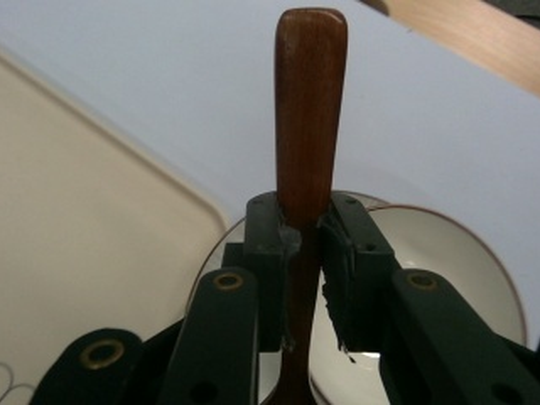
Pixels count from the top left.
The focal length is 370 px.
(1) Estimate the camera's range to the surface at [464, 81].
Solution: around 31.3cm
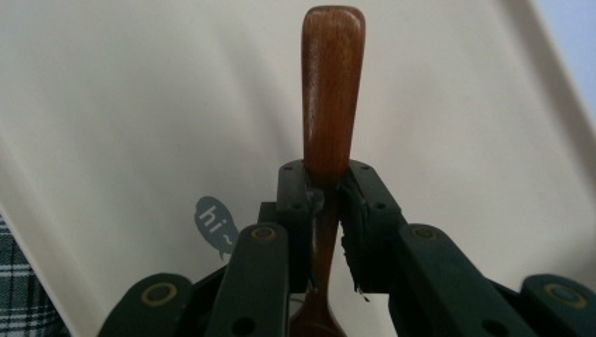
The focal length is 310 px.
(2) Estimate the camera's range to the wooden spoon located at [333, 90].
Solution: around 7.9cm
